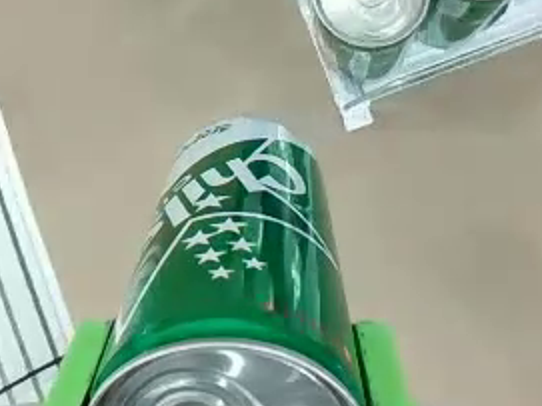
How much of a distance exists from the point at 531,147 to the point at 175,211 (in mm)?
338

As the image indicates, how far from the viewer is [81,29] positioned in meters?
0.46

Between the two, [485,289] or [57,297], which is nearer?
[485,289]

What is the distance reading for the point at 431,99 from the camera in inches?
17.26

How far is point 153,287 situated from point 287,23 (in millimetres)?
353

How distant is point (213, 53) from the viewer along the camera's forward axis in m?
0.45

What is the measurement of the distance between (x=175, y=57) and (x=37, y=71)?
0.10 m

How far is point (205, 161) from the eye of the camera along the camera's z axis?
0.571ft

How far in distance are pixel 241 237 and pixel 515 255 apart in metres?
0.35

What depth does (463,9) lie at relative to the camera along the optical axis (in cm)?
31.6

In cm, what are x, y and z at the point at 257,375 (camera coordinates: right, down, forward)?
(-0.2, 2.5, 10.1)

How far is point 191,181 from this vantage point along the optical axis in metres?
0.17

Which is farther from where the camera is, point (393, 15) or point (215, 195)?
point (393, 15)

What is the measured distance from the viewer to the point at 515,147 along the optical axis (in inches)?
17.07

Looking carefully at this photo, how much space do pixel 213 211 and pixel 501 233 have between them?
0.33 m

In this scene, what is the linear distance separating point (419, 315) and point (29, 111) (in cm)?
29.3

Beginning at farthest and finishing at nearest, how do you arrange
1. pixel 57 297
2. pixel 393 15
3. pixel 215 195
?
pixel 57 297
pixel 393 15
pixel 215 195

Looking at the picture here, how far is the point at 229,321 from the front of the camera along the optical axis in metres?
0.10

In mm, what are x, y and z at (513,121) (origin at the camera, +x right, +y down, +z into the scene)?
(153, -50, 433)

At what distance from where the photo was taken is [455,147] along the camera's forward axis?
0.44 meters

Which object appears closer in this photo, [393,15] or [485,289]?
[393,15]

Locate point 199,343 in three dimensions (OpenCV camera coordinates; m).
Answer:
(-0.010, 0.020, 0.099)

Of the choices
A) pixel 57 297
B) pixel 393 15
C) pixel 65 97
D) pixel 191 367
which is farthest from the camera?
pixel 57 297
